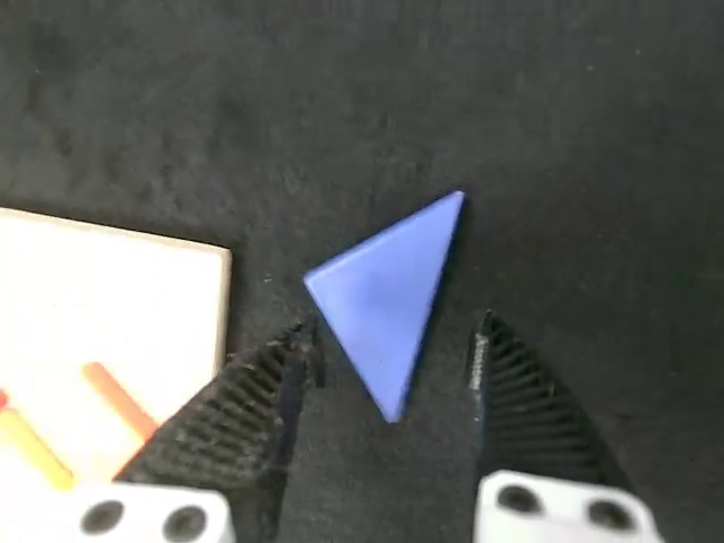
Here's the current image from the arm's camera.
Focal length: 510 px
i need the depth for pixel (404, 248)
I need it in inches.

Looks like 5 in.

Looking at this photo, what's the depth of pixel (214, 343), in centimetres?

Maybe 14 cm.

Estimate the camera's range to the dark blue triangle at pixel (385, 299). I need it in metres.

Roughly 0.14 m.

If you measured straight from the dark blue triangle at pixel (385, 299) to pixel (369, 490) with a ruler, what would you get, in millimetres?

About 62 mm, straight-line.

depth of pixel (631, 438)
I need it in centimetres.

Pixel (631, 438) sits about 15 cm away.

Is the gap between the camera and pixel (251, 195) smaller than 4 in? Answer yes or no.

No.

